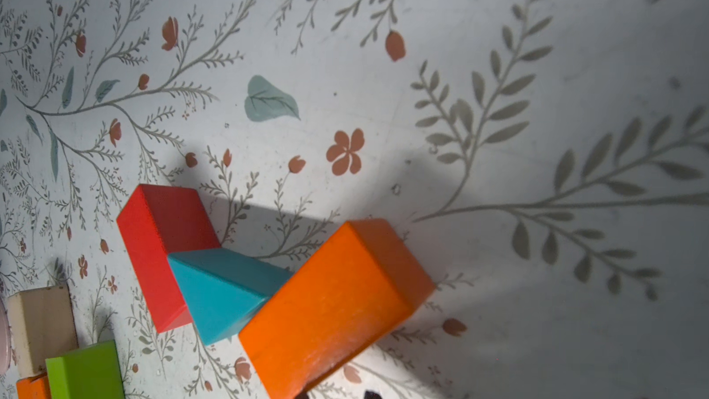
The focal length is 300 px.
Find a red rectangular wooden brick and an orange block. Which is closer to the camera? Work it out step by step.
Red rectangular wooden brick: at (162, 221), depth ≈ 13.2 cm
Orange block: at (360, 286), depth ≈ 8.1 cm
Comparison: 8.1 < 13.2
Closer to the camera: orange block
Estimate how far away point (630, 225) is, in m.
0.075
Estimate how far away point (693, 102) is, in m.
0.069
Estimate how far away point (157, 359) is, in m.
0.187
